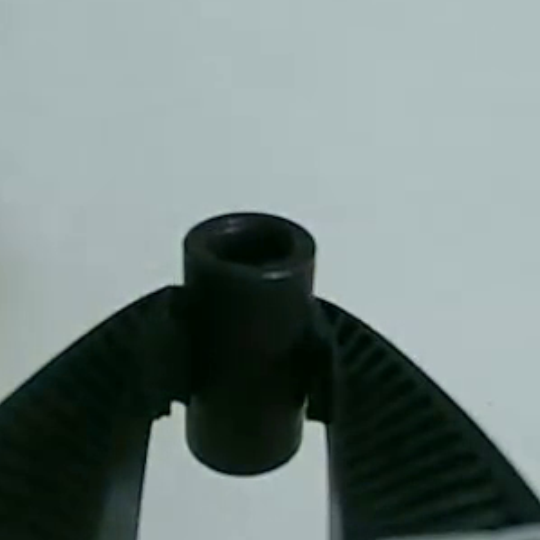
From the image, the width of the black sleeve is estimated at 21 millimetres.
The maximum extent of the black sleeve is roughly 43 millimetres.
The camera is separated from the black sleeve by 119 millimetres.
